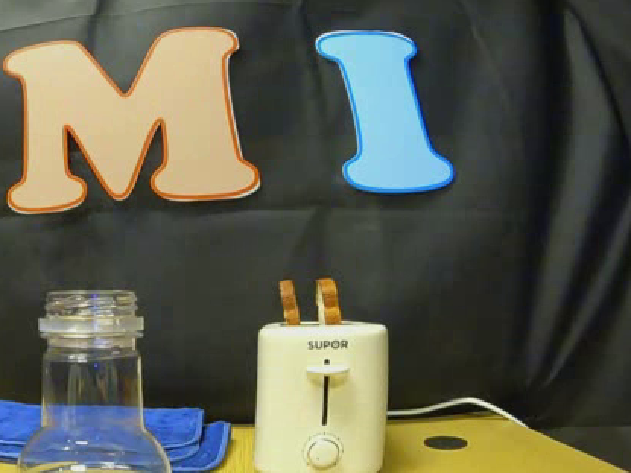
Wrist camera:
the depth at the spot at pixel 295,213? around 68.2 centimetres
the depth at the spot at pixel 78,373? around 14.8 centimetres
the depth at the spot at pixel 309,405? around 41.4 centimetres
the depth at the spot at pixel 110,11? around 69.3 centimetres
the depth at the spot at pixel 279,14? around 72.9 centimetres
